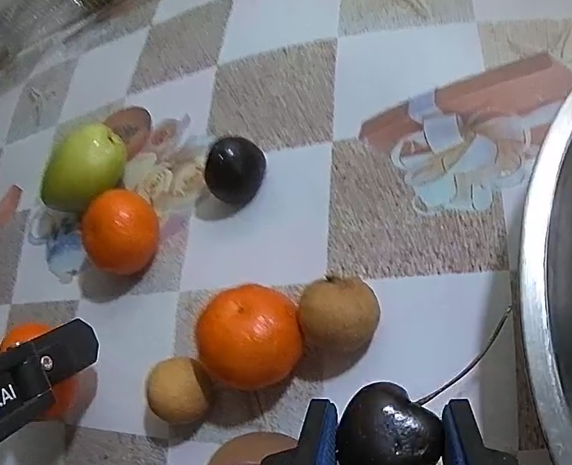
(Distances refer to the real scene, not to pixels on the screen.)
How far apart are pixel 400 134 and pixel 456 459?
5.38 inches

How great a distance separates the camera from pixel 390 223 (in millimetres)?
179

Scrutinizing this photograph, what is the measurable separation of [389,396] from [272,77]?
172 millimetres

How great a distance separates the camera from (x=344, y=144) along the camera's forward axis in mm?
200

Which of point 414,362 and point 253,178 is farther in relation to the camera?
point 253,178

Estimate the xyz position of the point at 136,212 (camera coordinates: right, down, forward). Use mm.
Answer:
(-65, -10, 202)

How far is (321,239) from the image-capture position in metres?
0.188

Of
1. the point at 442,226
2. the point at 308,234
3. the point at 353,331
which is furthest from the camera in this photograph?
the point at 308,234

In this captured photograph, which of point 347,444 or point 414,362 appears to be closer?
point 347,444

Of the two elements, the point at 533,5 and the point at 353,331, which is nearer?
the point at 353,331

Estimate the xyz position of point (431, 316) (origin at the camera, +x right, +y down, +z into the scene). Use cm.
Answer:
(5.0, 2.9, 15.9)

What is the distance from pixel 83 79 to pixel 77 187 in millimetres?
128

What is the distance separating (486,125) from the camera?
0.178 metres

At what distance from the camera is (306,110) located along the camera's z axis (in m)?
0.215

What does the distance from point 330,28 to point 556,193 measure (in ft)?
0.500

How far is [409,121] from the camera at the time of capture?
0.629ft

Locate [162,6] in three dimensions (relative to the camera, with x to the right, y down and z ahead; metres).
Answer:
(-0.094, -0.161, 0.311)

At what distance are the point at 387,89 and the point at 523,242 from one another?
0.106 metres

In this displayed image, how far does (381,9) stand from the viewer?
226 mm

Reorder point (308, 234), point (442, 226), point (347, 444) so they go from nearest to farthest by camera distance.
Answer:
1. point (347, 444)
2. point (442, 226)
3. point (308, 234)

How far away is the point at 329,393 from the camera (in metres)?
0.162

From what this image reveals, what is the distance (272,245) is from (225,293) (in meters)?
0.039

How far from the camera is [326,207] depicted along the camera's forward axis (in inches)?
7.57
